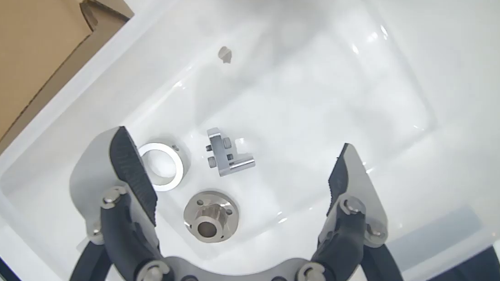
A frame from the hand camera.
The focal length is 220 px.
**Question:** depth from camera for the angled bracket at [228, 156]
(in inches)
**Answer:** 7.5 inches

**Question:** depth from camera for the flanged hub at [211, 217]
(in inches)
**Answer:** 8.0 inches

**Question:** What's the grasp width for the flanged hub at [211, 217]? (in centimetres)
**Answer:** 5.3 centimetres

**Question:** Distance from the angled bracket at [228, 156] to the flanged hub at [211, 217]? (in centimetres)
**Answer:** 6.2 centimetres

